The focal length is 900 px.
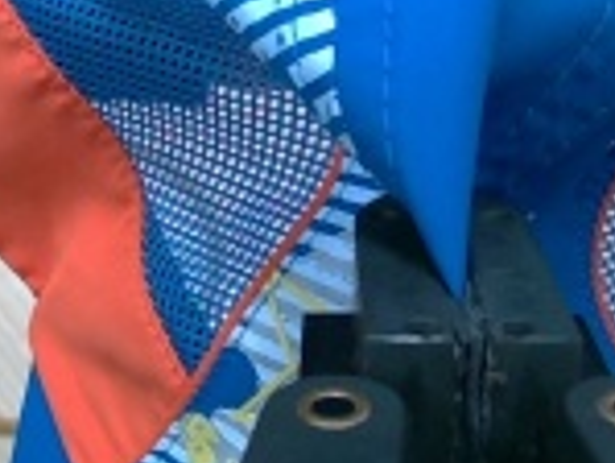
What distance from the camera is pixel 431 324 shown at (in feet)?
0.271

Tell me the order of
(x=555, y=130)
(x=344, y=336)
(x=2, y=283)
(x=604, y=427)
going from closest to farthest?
(x=604, y=427), (x=344, y=336), (x=555, y=130), (x=2, y=283)

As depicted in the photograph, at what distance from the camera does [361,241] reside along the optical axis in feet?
0.325

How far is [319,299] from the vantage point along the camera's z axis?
123mm

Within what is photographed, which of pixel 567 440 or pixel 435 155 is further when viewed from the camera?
pixel 435 155

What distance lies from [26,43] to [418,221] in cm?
7.5

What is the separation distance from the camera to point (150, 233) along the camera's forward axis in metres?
0.144

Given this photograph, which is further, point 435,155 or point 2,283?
point 2,283

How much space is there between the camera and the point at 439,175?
0.094 metres

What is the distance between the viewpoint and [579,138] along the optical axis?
12.3cm

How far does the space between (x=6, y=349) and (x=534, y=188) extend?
0.328 metres

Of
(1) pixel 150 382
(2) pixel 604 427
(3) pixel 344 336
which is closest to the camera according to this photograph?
(2) pixel 604 427

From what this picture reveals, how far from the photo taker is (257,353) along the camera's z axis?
0.427 ft

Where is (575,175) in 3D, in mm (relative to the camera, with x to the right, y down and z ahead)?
(39, -8, 127)

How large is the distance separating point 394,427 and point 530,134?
6.6cm

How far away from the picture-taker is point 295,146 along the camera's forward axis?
0.124 meters

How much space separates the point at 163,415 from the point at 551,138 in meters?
0.072

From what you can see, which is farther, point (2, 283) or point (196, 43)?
point (2, 283)

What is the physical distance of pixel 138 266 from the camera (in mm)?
145

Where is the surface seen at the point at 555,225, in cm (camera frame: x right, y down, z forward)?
(3.6, -0.1, 12.9)

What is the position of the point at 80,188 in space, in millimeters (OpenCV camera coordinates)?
(-37, -7, 151)

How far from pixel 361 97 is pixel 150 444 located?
0.233 feet
